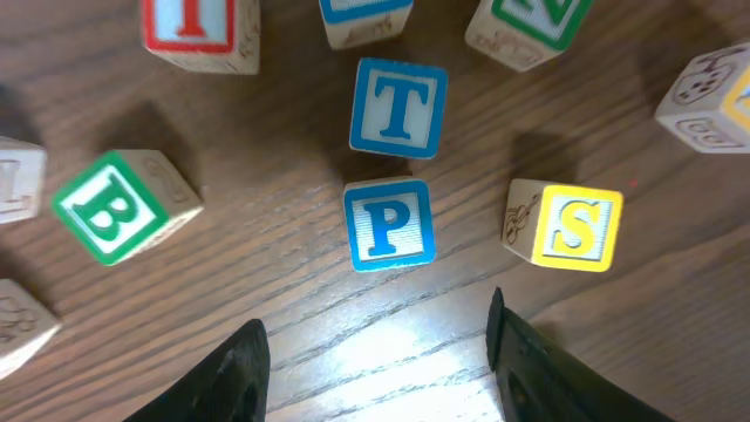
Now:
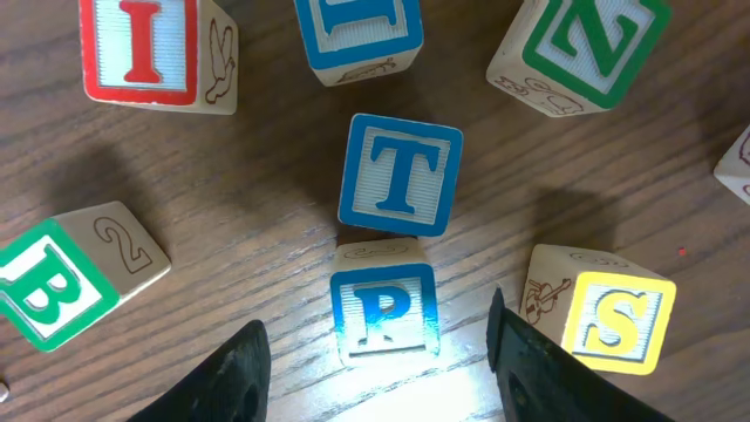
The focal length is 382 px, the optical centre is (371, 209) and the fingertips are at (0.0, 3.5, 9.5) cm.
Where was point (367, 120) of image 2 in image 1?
[371, 63]
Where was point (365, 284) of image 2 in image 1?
[373, 199]
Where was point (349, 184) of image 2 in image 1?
[358, 116]
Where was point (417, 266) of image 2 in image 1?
[414, 183]
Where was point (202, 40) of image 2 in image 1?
[238, 2]
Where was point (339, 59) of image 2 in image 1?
[348, 15]
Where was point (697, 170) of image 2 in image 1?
[641, 114]
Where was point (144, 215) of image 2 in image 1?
[180, 162]
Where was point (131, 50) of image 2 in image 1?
[182, 10]
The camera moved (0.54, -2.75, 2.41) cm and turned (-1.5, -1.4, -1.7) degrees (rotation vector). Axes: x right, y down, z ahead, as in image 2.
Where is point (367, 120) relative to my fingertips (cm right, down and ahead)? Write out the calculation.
Same point in image 1: (371, 63)
Lens distortion: small
Corrected for the turn = (371, 63) rotated by (1.5, 1.4, 1.7) degrees = (385, 52)
Parallax in y = 52 − 120 = -68 px
Pixels from centre = 52 − 209 = -157 px
Depth = (focal length × move down − pixels from centre × move ahead) / parallax = (382 × (-2.75) − (-157) × 2.41) / (-68) = (-1050.5 − (-378.37)) / (-68) = -672.13 / (-68) = 9.9 cm
Right of the camera = (x − centre x) × depth / focal length = (367 − 371) × 9.9 / 382 = -0.1 cm
Down from the camera = (y − centre y) × depth / focal length = (120 − 209) × 9.9 / 382 = -2.3 cm
From the fingertips = (right, down, depth) − fingertips = (-0.1, -2.3, 9.9) − (0.0, 3.5, 9.5) = (-0.1, -5.8, 0.4) cm
Is that point where the fingertips would close? no
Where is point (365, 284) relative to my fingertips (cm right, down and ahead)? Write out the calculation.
Same point in image 1: (373, 199)
Lens distortion: small
Corrected for the turn = (373, 199) rotated by (1.5, 1.4, 1.7) degrees = (383, 189)
Parallax in y = 189 − 284 = -95 px
Pixels from centre = 189 − 209 = -20 px
Depth = (focal length × move down − pixels from centre × move ahead) / parallax = (382 × (-2.75) − (-20) × 2.41) / (-95) = (-1050.5 − (-48.2)) / (-95) = -1002.3 / (-95) = 10.6 cm
Right of the camera = (x − centre x) × depth / focal length = (365 − 371) × 10.6 / 382 = -0.2 cm
Down from the camera = (y − centre y) × depth / focal length = (284 − 209) × 10.6 / 382 = 2.1 cm
From the fingertips = (right, down, depth) − fingertips = (-0.2, 2.1, 10.6) − (0.0, 3.5, 9.5) = (-0.2, -1.4, 1.1) cm
Is that point where the fingertips would close? no
